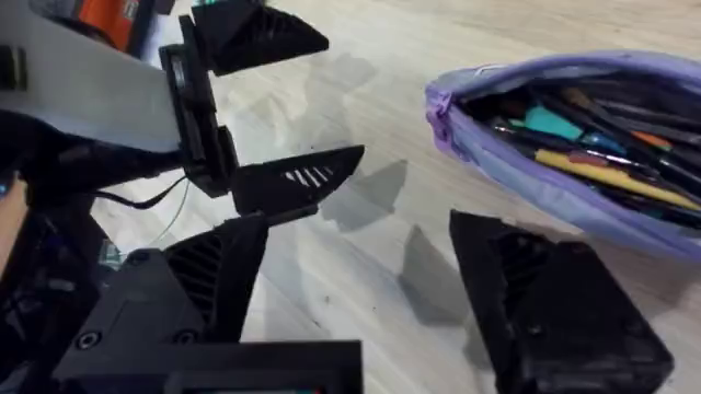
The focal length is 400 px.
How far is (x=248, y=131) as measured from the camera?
49.7 centimetres

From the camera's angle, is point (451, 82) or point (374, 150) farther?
point (374, 150)

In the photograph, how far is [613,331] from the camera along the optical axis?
109mm

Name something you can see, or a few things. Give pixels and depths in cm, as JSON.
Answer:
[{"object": "bag", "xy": [570, 142], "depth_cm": 26.7}]

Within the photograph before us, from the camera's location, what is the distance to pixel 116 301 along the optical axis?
0.410 ft

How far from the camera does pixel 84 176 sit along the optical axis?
26.5cm

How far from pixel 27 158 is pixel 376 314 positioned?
28.9 cm

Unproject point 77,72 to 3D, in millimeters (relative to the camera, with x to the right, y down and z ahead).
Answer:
(-148, -63, 213)

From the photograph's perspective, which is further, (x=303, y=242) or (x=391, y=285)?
(x=303, y=242)

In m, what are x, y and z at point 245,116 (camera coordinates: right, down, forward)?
(-0.137, -0.094, 0.503)

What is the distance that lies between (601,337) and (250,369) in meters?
0.092

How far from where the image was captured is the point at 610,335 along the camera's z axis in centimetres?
10.7

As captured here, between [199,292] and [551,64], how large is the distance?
0.212 meters

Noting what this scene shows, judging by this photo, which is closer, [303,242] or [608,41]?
[608,41]

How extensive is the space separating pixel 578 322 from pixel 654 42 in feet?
0.886

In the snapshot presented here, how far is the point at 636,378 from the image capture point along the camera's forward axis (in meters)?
0.098

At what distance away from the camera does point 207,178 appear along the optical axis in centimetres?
27.3

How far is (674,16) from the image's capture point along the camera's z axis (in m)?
0.281
